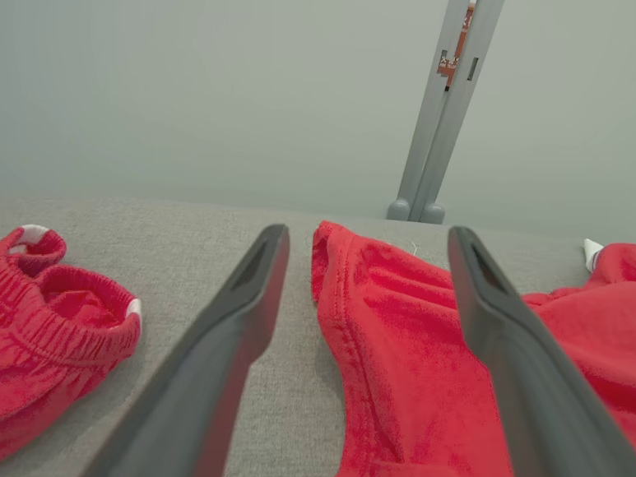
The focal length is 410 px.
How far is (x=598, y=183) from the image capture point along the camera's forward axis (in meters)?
0.705

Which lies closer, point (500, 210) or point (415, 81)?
point (415, 81)

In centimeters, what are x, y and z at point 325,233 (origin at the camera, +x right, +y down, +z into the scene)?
(0.6, -0.3, 27.4)

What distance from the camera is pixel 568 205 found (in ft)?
2.396

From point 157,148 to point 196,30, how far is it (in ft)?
0.647

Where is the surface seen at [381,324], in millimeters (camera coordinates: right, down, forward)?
(35, 46, 219)

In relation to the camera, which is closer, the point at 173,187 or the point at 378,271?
the point at 378,271

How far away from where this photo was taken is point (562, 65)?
0.581 metres

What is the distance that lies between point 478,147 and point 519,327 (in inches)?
25.95

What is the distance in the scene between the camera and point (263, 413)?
0.219m

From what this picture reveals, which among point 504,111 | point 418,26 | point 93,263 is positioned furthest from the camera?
point 504,111

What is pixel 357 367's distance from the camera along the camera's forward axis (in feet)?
0.675

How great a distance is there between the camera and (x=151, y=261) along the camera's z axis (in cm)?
30.8

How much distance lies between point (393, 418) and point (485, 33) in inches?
22.64

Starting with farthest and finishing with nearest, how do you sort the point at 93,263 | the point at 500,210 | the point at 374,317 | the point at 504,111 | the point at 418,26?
the point at 500,210
the point at 504,111
the point at 418,26
the point at 93,263
the point at 374,317

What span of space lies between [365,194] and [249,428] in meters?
0.545

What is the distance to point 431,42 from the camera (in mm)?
565

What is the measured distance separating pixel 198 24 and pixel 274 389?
0.517 meters

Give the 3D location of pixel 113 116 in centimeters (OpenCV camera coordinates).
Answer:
(-30.9, -18.7, 62.9)

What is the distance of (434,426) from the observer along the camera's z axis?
0.201 m

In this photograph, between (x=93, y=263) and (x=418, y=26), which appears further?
(x=418, y=26)

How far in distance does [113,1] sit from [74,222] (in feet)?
1.193

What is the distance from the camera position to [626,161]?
0.677 meters
